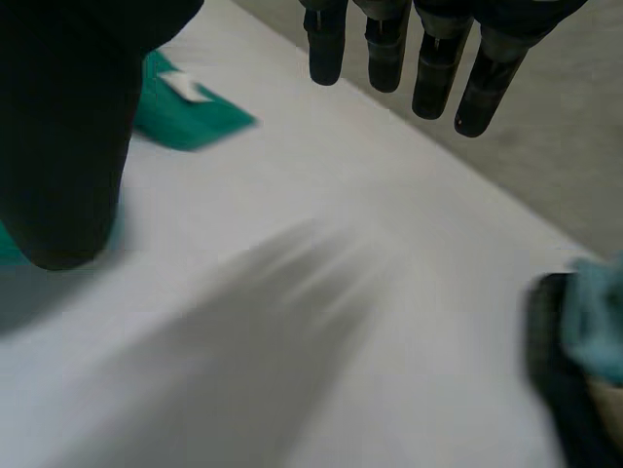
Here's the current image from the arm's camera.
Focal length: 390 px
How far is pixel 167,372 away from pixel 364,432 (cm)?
10.5 cm
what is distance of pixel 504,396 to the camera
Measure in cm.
26.4 cm
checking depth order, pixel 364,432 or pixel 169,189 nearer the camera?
pixel 364,432
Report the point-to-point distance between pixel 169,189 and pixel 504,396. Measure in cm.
27.7 cm
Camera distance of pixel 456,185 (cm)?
54.5 cm
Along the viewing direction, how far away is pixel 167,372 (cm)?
18.1 cm
